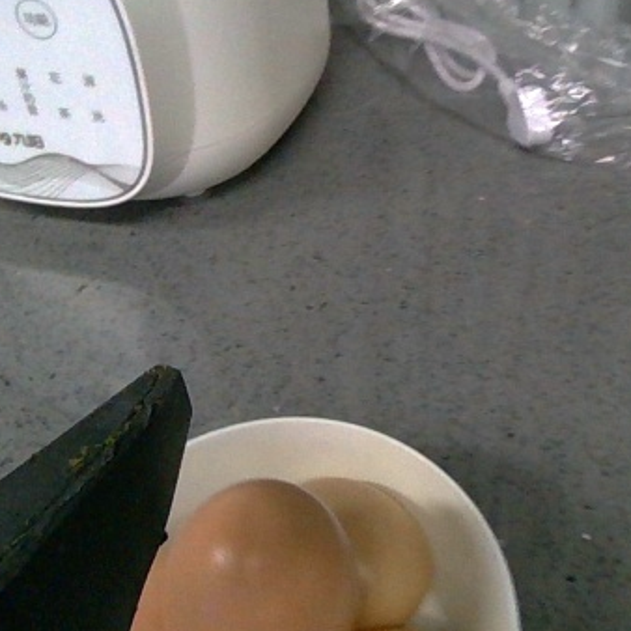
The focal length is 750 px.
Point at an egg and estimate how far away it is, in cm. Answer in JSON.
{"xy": [262, 588], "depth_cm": 14.9}
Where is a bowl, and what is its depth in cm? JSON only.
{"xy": [469, 607], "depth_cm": 19.2}
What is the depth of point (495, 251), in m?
0.362
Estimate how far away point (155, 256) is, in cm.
35.2
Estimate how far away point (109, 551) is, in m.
0.082
